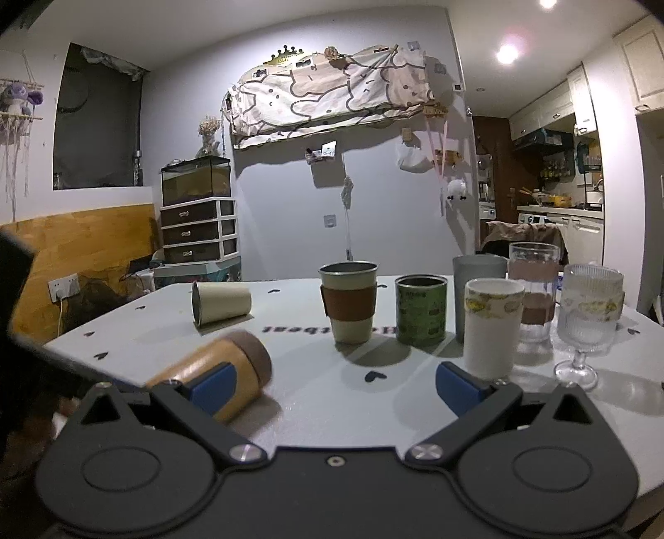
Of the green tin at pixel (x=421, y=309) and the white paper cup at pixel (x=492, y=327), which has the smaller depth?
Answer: white paper cup
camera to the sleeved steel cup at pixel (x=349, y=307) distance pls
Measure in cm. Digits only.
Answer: 40.2
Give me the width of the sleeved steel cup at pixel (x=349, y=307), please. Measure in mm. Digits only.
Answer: 72
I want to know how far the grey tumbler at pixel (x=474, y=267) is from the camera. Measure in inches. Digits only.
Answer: 13.8
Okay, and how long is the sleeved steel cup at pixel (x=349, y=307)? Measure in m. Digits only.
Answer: 0.120
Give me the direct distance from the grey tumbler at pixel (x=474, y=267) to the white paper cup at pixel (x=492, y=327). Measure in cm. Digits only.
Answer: 10.4
